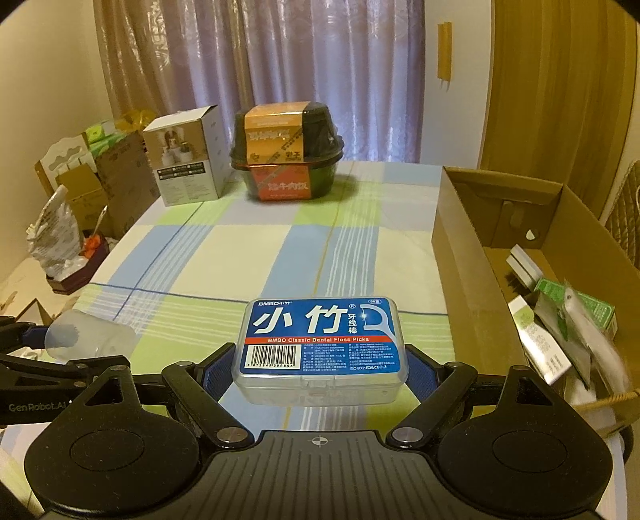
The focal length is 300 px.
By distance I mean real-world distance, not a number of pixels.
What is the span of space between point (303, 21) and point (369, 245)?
51.15 inches

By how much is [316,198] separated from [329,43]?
3.598 feet

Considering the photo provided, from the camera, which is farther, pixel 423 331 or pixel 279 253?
pixel 279 253

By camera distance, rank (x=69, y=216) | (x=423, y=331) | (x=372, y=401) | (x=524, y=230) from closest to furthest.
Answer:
1. (x=372, y=401)
2. (x=423, y=331)
3. (x=524, y=230)
4. (x=69, y=216)

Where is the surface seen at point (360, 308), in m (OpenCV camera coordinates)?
(0.019, 0.014, 0.139)

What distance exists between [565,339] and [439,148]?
1015 mm

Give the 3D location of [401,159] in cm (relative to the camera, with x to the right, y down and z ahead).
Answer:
(43.1, -62.3, 146.4)

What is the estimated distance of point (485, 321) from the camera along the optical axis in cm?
21.3

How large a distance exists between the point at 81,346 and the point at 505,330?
11.51 inches

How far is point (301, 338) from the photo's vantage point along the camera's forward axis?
0.418 ft

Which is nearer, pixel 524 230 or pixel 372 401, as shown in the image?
pixel 372 401

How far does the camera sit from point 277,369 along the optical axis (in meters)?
0.116

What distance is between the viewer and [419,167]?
0.643m

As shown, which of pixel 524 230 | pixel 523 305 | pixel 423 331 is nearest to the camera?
pixel 523 305

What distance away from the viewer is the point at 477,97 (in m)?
0.584

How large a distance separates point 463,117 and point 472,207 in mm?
515

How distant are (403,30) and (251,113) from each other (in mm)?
1110

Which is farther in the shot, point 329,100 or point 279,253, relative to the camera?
point 329,100

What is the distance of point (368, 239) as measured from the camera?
456 millimetres

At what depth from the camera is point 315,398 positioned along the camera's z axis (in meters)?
0.121

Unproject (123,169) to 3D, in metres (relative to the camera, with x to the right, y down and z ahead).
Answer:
(-0.855, -0.471, 1.036)

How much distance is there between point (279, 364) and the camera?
11.8cm

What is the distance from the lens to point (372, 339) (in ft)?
0.410
